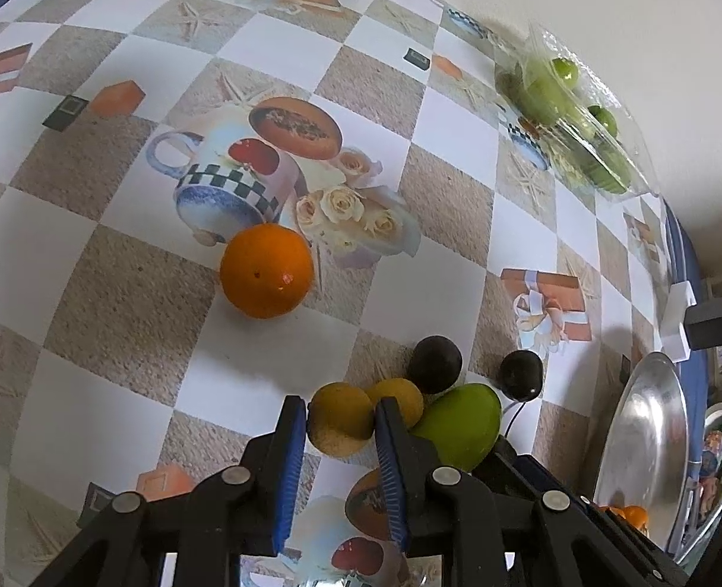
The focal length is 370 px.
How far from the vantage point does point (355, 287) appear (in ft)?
0.57

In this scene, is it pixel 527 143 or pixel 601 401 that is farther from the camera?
pixel 527 143

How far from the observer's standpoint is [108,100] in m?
0.14

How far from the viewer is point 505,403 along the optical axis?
0.20 meters

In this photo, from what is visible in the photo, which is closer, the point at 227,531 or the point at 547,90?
the point at 227,531

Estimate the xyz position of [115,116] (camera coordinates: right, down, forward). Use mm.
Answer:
(-128, -96, 145)

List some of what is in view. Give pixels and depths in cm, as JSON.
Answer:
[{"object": "yellow-brown round fruit", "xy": [339, 417], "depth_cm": 11.9}]

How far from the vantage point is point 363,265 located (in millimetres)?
179

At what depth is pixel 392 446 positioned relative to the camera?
9.2cm

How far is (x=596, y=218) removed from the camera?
29.1cm

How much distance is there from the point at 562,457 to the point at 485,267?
0.14m

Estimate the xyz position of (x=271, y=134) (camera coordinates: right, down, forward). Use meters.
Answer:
(-0.046, -0.085, 0.177)

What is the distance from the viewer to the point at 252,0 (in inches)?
7.86

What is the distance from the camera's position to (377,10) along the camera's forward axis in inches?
9.85

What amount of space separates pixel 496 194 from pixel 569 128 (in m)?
0.13

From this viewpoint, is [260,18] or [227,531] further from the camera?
[260,18]

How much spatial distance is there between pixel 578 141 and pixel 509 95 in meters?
0.08

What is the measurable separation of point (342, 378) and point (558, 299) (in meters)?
0.17
